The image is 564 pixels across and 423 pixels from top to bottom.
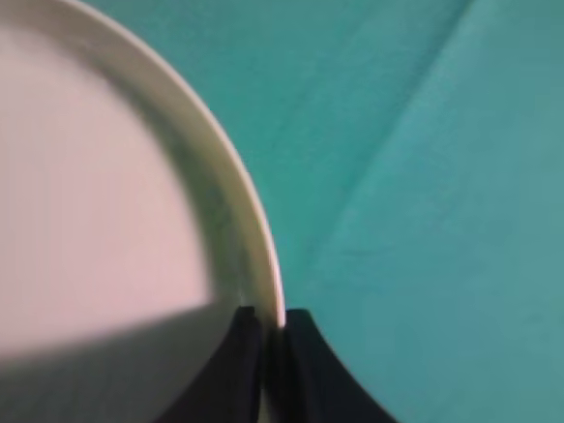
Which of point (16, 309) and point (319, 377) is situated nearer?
point (319, 377)

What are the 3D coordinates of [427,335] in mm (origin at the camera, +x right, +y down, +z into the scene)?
(47, 40, 155)

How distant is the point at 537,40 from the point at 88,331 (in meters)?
0.166

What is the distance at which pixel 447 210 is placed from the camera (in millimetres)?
156

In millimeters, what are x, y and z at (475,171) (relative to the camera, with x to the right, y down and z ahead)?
(64, -13, 158)

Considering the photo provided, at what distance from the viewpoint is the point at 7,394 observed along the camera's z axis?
11.8 centimetres

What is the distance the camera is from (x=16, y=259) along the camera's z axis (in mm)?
117

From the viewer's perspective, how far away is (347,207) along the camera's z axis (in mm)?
153

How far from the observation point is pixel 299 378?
0.280 feet

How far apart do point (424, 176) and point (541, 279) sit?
52mm

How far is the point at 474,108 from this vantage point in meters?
0.158

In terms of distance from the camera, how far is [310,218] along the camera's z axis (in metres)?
0.151

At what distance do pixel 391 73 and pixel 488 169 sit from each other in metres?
0.045

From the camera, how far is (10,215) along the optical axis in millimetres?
116

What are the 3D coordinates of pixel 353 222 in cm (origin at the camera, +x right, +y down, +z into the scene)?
(2.3, 0.3, 15.3)

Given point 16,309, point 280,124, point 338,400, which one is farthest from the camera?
point 280,124

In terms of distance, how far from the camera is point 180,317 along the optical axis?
12.5cm

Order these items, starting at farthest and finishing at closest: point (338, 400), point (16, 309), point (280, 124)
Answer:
1. point (280, 124)
2. point (16, 309)
3. point (338, 400)

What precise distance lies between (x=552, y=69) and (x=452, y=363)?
4.08 inches

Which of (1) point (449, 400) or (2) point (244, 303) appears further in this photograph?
(1) point (449, 400)

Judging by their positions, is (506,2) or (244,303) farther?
(506,2)

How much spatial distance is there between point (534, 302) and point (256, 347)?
0.357 feet

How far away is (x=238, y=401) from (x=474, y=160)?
0.385 feet
